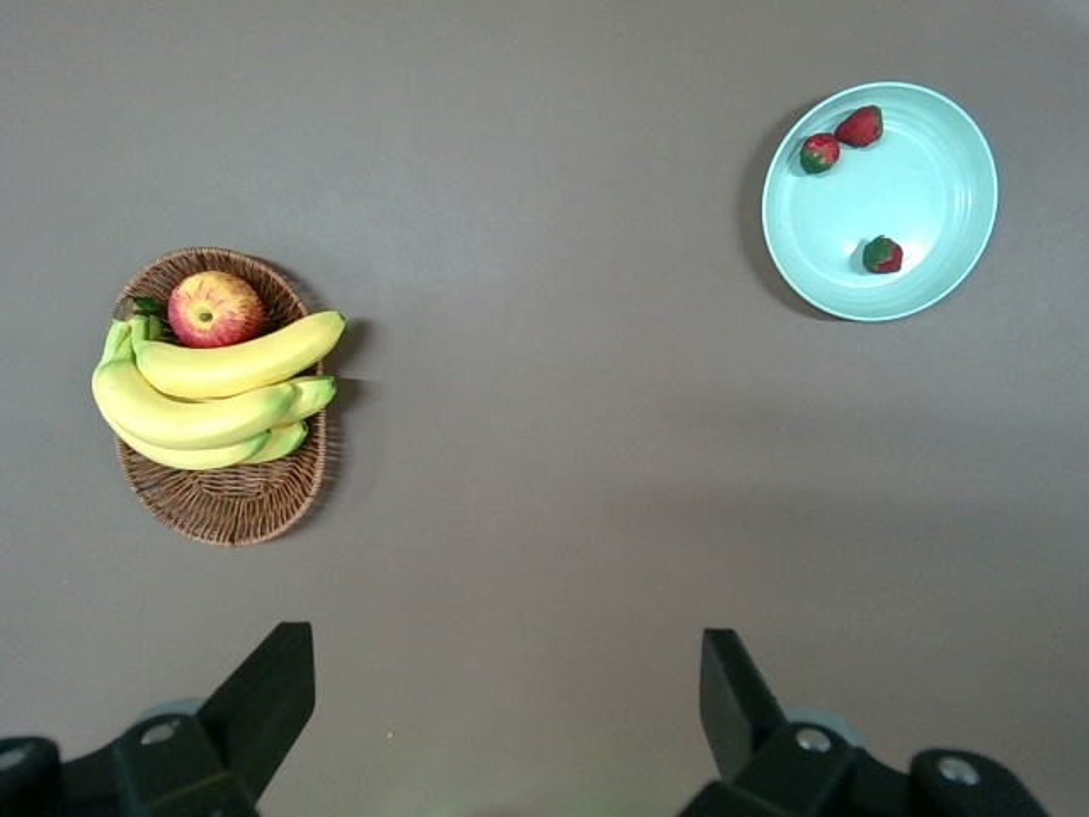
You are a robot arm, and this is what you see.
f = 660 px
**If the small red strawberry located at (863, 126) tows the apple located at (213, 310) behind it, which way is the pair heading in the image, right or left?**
right

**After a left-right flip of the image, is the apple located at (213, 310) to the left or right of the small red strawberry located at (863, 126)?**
right

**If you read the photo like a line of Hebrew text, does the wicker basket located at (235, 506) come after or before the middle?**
after

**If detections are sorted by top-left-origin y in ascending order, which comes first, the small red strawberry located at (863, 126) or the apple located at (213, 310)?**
the small red strawberry

